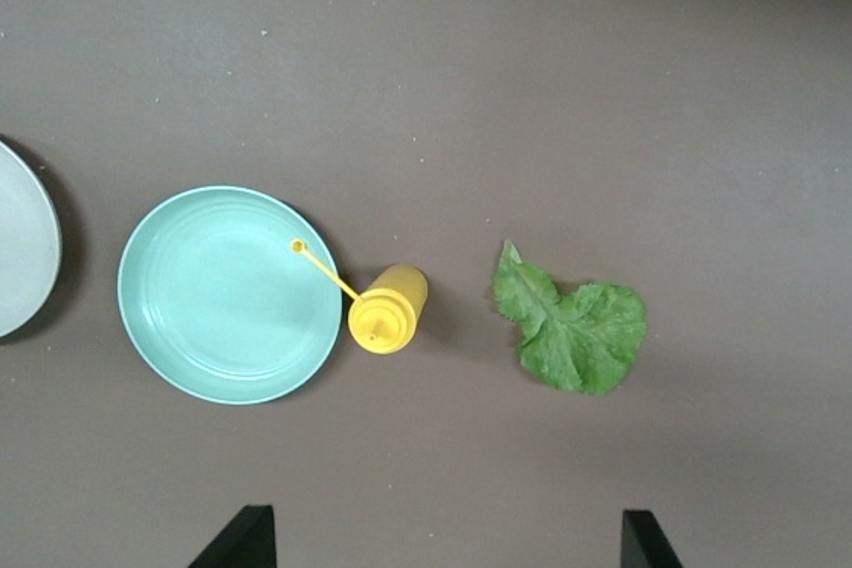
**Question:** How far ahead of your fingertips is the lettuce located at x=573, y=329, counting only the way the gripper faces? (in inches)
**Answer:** ~15.4 inches

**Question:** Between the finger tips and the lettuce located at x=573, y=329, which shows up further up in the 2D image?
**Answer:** the lettuce located at x=573, y=329

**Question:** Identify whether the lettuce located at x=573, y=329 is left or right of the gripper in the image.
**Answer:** right

